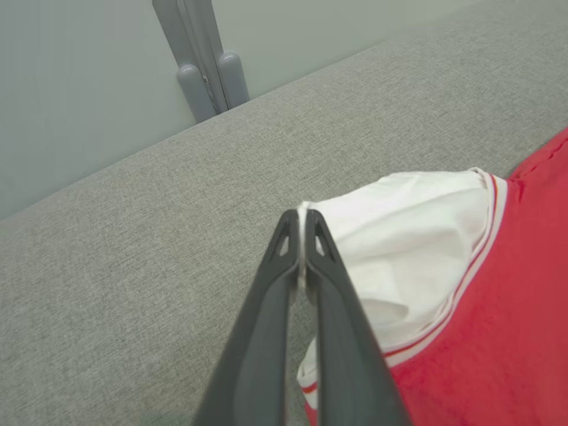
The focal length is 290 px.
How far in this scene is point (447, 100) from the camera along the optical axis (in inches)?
9.11

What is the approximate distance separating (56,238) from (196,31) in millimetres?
390

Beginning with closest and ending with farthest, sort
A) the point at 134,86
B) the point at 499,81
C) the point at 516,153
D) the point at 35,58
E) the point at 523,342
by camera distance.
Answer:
the point at 523,342 < the point at 516,153 < the point at 499,81 < the point at 35,58 < the point at 134,86

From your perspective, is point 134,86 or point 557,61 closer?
point 557,61

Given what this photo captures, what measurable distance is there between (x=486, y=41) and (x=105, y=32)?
1.530 ft

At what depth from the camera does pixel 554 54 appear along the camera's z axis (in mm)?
264

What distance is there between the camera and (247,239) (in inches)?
6.93

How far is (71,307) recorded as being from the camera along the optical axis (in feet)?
0.532

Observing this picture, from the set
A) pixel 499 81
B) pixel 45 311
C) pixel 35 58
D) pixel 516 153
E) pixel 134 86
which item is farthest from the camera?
pixel 134 86

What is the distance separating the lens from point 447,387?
12.8 cm

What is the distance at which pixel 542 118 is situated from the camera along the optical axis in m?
0.216

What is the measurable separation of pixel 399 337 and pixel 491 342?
4.9cm

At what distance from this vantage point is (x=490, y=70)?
0.826ft

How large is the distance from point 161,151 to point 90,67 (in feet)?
0.960

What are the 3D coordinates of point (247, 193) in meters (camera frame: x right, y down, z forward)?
(-0.024, -0.013, 0.194)

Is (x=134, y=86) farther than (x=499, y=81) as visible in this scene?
Yes

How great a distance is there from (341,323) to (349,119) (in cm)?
19.4

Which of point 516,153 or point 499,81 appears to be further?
point 499,81

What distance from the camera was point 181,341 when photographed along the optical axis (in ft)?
0.490

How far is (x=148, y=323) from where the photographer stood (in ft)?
0.509

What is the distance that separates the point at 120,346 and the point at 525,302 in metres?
0.209

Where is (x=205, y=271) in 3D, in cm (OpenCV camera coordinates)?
(-4.5, 3.3, 16.7)

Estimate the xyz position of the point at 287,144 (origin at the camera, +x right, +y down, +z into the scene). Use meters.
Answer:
(0.003, -0.052, 0.217)
